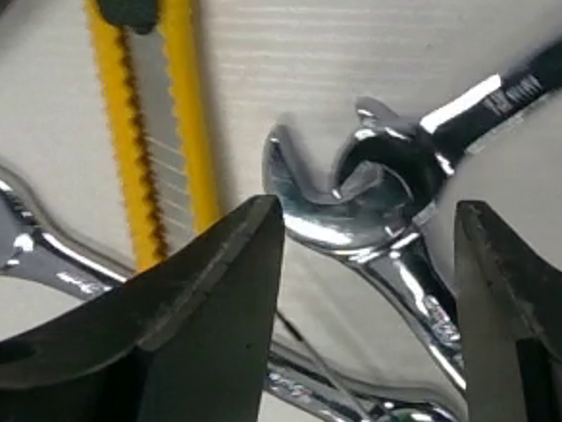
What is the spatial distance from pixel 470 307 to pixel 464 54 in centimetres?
6.8

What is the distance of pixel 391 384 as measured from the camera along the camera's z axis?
20.0 centimetres

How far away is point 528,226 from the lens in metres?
0.174

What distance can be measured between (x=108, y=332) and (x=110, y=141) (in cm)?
11.3

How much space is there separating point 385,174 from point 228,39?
48 millimetres

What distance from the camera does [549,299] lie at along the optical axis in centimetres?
8.9

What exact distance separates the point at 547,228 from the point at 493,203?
1.4 cm

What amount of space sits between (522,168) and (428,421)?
71mm

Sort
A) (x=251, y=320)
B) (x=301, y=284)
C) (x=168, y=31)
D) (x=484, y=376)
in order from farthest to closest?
(x=301, y=284) > (x=168, y=31) > (x=251, y=320) > (x=484, y=376)

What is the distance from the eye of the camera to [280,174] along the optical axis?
0.180m

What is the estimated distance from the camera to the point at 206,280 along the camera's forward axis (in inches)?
4.04

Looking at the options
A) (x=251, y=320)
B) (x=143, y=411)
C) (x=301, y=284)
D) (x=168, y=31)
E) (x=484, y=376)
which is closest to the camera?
(x=143, y=411)

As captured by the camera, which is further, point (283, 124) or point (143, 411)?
point (283, 124)

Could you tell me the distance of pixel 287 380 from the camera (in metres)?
0.203

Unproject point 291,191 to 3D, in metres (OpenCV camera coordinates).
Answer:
(0.003, -0.005, 0.181)

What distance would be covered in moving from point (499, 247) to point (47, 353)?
0.064 metres

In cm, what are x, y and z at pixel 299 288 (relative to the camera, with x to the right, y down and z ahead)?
(0.5, 1.9, 19.5)

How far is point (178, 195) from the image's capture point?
19.3 centimetres

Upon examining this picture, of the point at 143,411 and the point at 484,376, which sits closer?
the point at 143,411

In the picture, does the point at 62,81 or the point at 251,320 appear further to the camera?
the point at 62,81

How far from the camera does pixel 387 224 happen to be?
0.581ft

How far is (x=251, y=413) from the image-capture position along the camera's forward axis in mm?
128

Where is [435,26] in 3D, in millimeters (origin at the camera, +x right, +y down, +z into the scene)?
(34, -41, 161)
